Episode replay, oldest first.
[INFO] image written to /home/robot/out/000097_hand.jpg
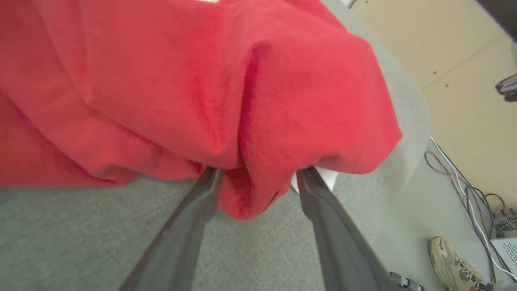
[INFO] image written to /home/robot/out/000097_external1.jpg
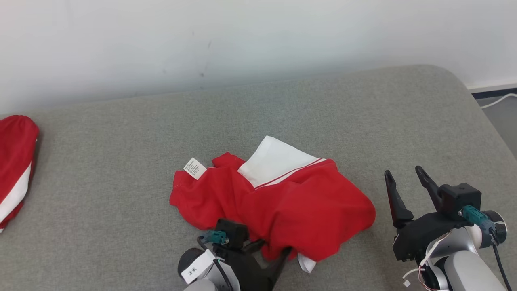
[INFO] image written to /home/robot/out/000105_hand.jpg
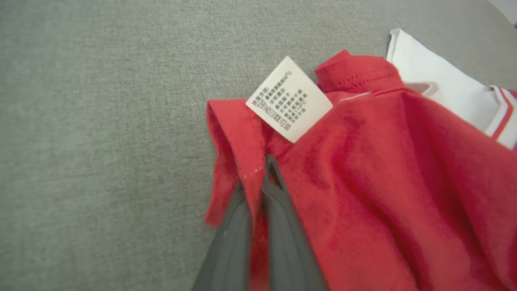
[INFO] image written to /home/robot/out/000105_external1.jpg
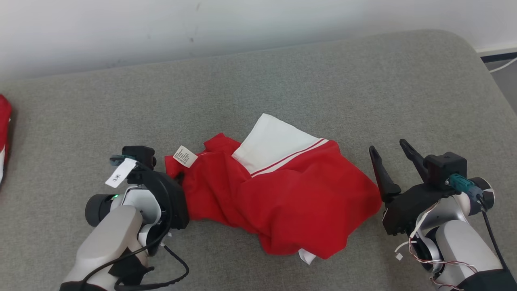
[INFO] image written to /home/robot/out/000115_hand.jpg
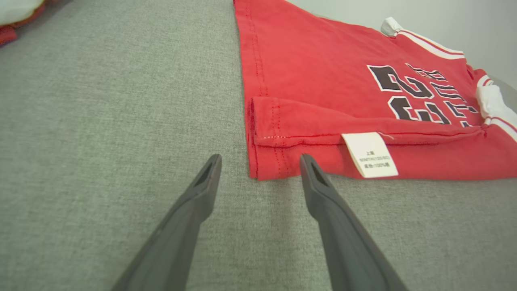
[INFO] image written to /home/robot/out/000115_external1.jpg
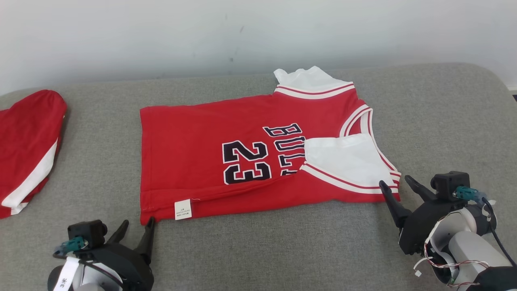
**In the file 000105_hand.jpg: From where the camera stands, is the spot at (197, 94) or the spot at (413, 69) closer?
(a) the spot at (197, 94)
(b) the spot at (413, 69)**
a

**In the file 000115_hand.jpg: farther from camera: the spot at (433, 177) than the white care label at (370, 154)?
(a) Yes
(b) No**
a

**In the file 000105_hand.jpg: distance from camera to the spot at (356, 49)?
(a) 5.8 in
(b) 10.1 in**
a

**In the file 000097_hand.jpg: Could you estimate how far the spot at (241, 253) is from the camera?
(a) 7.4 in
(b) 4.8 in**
b

